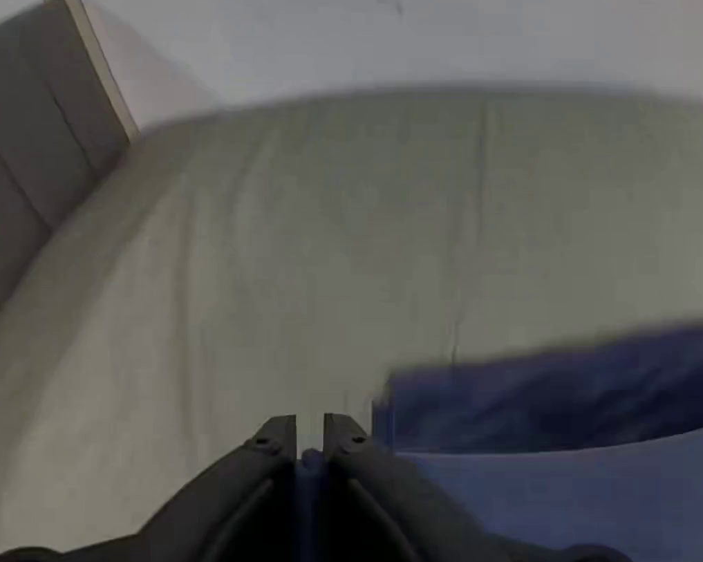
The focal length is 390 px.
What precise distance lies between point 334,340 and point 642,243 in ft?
1.100

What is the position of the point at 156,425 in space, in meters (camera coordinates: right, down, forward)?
(-0.158, 0.122, 0.285)

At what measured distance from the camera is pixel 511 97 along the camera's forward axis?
0.591 meters

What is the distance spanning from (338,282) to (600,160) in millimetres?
393

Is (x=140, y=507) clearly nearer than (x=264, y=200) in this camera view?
Yes

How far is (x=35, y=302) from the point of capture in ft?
1.333

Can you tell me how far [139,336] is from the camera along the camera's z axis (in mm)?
349

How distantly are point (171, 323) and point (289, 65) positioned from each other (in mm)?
543

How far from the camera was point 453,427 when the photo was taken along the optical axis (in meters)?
0.260

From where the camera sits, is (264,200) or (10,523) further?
(264,200)

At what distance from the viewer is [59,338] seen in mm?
358

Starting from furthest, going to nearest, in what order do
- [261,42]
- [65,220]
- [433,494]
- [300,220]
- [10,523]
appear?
[261,42], [65,220], [300,220], [10,523], [433,494]

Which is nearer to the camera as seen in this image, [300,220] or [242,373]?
[242,373]

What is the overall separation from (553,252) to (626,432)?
7.33 inches

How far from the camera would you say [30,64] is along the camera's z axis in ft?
1.421

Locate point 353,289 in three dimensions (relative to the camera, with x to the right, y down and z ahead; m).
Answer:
(0.002, 0.008, 0.359)

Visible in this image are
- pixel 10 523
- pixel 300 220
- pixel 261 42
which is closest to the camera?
pixel 10 523

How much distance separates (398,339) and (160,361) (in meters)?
0.214

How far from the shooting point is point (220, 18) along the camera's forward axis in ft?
1.914

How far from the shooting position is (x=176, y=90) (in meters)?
0.693

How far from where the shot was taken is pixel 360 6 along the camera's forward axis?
0.568 meters

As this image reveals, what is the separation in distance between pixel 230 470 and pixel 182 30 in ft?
2.580

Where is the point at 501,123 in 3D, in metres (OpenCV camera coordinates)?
(0.228, -0.230, 0.532)
